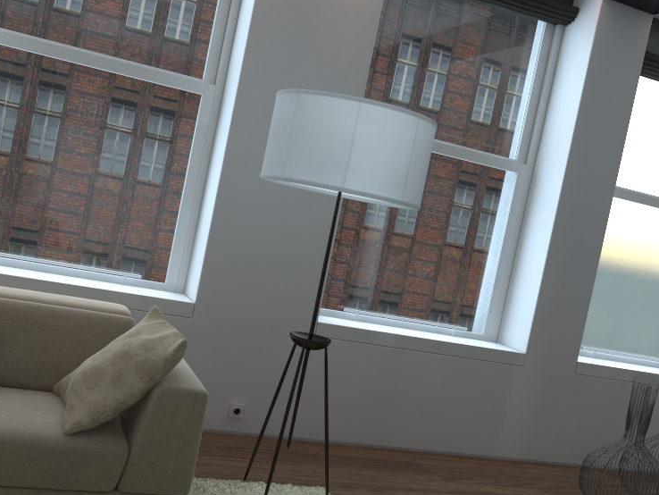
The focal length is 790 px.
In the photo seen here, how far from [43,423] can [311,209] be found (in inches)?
80.4

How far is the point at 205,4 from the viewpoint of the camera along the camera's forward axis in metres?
4.36

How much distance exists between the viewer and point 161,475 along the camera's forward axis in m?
2.67

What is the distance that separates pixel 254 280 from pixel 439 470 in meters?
1.48

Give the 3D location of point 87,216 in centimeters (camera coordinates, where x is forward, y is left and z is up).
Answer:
(422, 130, 16)

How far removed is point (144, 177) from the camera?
14.1 ft

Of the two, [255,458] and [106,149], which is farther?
[106,149]

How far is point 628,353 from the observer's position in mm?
5597

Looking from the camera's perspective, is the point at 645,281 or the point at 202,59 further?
the point at 645,281

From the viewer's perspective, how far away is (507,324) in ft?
16.8

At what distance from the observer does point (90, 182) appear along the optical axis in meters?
4.21

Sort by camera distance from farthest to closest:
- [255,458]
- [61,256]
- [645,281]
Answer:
[645,281] > [61,256] > [255,458]

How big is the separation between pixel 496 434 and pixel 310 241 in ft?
5.67

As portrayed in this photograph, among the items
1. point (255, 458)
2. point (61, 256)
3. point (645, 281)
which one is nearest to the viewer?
point (255, 458)

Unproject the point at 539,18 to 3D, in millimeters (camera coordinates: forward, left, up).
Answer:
(5025, -1328, 1447)

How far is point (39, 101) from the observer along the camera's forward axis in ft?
13.4

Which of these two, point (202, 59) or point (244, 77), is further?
point (202, 59)

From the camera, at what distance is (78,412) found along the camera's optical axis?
2.63 metres

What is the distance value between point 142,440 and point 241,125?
6.47 ft

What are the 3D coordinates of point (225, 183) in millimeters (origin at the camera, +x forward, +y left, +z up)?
(4127, 543, 333)

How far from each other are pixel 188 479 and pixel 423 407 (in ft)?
7.35

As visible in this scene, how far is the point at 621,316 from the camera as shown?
5546 mm

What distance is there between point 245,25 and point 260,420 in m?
2.12
